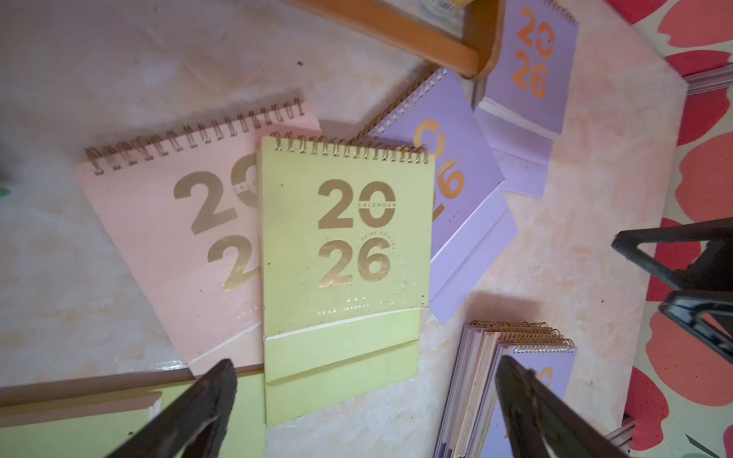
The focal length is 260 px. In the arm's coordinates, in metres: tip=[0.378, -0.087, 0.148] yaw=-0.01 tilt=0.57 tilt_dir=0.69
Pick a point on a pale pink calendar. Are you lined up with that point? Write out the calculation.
Pale pink calendar: pixel (171, 186)
Where the gripper would land: (298, 279)
Gap right in the picture ≈ -0.077 m
Gap up in the picture ≈ 0.065 m
Picture right, in the arm's axes = (cos(yaw), sin(yaw)) = (cos(-0.01), sin(-0.01)) = (1.000, -0.010)
Picture up, in the arm's axes = (-sin(yaw), cos(yaw)) = (0.010, 1.000)
Move = gap right * picture right + gap up * picture up = -0.077 * (1.000, -0.010) + 0.065 * (0.010, 1.000) = (-0.076, 0.066) m
Target = tip + move = (0.378, -0.087) + (-0.076, 0.066) = (0.302, -0.021) m
Length of the move = sqrt((-0.076)^2 + 0.066^2) = 0.101 m
Lined up (within 0.02 m)? 0.101 >= 0.02, so no
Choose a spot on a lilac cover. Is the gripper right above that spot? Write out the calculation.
Lilac cover: pixel (543, 110)
Where the gripper would land: (298, 279)
Gap right in the picture ≈ 0.303 m
Gap up in the picture ≈ 0.153 m
Picture right, in the arm's axes = (cos(yaw), sin(yaw)) = (cos(-0.01), sin(-0.01)) = (1.000, -0.010)
Picture up, in the arm's axes = (-sin(yaw), cos(yaw)) = (0.010, 1.000)
Move = gap right * picture right + gap up * picture up = 0.303 * (1.000, -0.010) + 0.153 * (0.010, 1.000) = (0.305, 0.150) m
Target = tip + move = (0.378, -0.087) + (0.305, 0.150) = (0.683, 0.063) m
Length of the move = sqrt(0.305^2 + 0.150^2) = 0.340 m
Lined up (within 0.02 m)? 0.340 >= 0.02, so no
